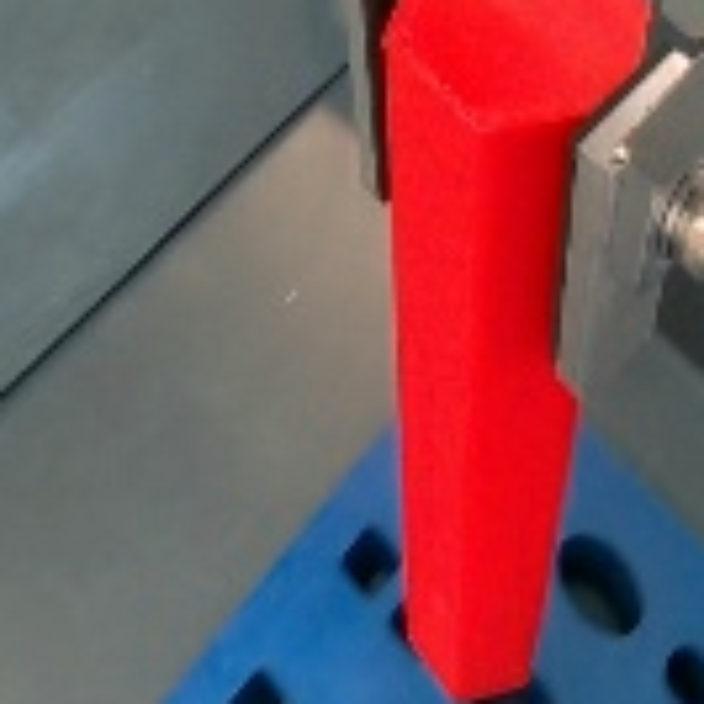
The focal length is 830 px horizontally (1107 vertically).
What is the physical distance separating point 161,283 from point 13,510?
13.2cm

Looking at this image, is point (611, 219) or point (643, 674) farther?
point (643, 674)

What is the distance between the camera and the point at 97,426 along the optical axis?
1.651 feet

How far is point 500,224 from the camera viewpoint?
0.126 m

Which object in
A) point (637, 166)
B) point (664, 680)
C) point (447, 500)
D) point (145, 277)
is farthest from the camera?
point (145, 277)

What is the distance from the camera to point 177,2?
55.0 cm

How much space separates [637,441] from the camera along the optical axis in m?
0.453

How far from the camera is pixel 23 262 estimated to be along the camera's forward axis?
51.8cm

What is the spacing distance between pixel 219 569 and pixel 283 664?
0.290ft

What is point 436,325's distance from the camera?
0.148 meters

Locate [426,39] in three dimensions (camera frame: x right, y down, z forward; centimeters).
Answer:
(1.1, -3.5, 12.6)

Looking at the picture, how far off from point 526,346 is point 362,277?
1.248 ft

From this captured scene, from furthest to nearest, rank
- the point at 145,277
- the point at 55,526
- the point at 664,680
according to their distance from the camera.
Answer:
the point at 145,277 → the point at 55,526 → the point at 664,680

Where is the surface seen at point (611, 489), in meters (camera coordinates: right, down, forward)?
(0.127, 0.051, 0.392)

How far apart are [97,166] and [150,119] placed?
40 millimetres

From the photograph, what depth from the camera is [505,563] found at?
0.605 feet

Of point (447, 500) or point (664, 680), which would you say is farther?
point (664, 680)

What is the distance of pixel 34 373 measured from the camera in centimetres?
52.4

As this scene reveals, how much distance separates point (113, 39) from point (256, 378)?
182mm

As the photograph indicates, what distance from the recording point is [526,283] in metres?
0.134

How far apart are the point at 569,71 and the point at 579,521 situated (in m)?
0.295

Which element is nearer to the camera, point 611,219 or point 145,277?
point 611,219

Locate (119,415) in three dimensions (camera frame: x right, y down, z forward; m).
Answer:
(-0.135, 0.029, 0.504)
